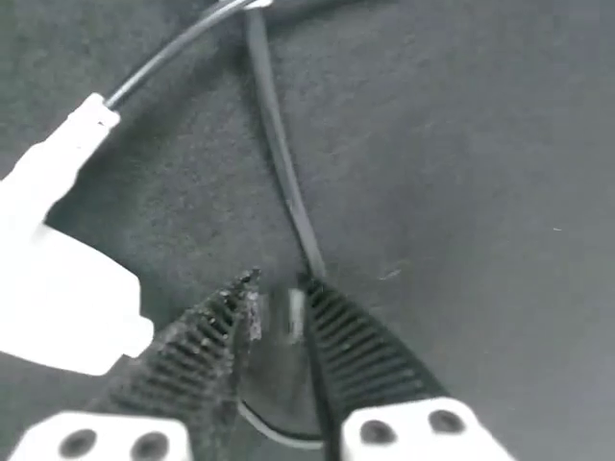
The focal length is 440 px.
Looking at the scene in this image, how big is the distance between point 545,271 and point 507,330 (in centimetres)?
3.2

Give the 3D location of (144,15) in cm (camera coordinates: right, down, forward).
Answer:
(-4.1, -5.3, 11.3)

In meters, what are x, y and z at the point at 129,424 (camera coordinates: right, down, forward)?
(-0.029, 0.034, 0.074)

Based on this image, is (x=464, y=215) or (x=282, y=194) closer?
(x=282, y=194)

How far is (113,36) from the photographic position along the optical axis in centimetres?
11.2

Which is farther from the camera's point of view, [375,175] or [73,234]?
[375,175]

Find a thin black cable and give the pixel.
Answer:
[278, 164]

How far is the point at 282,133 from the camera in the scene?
13.5 cm

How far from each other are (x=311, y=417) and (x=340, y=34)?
14.7 centimetres

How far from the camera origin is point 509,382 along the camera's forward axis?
0.218m

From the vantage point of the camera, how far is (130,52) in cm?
11.5

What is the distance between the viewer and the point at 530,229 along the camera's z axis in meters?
0.186

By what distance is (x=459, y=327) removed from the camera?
193 mm

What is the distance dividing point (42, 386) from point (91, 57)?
10.2cm

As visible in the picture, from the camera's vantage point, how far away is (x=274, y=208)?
0.472ft

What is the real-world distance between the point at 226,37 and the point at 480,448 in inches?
4.44

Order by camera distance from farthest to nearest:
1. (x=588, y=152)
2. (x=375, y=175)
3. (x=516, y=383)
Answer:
(x=516, y=383)
(x=588, y=152)
(x=375, y=175)

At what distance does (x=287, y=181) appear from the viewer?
0.142 meters
